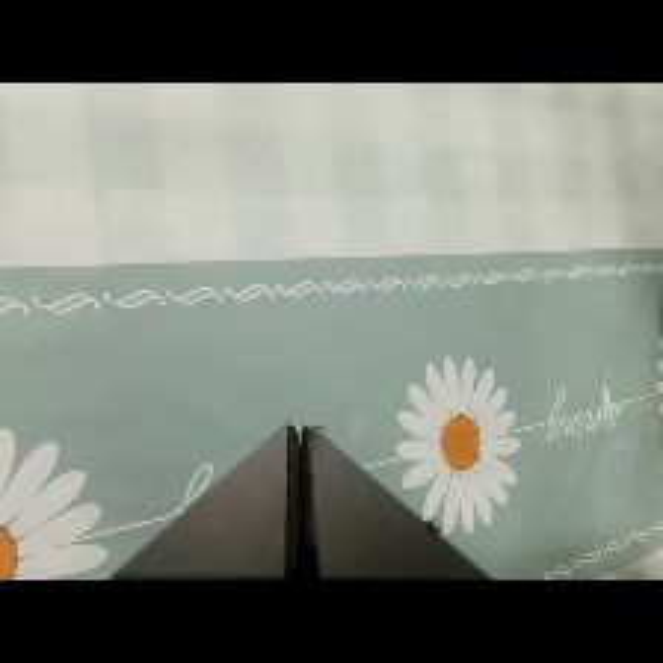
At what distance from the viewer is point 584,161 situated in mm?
591

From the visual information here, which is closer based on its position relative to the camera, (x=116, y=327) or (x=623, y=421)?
(x=116, y=327)

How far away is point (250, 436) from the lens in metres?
0.40

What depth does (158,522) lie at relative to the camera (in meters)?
0.36

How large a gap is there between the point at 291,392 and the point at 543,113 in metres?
0.33

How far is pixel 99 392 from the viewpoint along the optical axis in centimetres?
35.0

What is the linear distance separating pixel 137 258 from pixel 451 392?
0.764 feet

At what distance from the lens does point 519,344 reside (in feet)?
1.74

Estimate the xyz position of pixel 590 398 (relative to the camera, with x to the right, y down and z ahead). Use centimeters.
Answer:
(22.7, 4.5, 57.3)

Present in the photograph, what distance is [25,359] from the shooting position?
33.2 centimetres

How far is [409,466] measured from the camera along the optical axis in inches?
18.10

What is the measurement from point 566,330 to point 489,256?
0.326 ft

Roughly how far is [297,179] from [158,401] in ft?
0.52

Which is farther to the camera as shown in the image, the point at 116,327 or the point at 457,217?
the point at 457,217

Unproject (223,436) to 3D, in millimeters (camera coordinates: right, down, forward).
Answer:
(-46, 51, 386)

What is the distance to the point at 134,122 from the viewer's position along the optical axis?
37.4 cm

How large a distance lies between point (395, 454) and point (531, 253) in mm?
203

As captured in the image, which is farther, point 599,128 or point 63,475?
point 599,128

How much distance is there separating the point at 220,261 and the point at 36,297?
0.332ft

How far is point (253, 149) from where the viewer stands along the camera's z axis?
41.3cm

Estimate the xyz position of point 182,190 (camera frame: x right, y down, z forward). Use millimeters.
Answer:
(-69, -83, 386)
